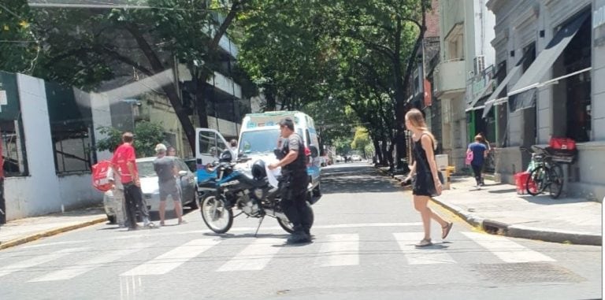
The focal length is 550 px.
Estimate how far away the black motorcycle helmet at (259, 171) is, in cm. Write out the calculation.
Edge pixels: (258, 159), (258, 180)
Physical span: about 32.9 cm
Span in the image = 180 - 159 = 21 px
Distance = focal length * physical span / span in the image = 550 * 32.9 / 21 = 861.7 cm
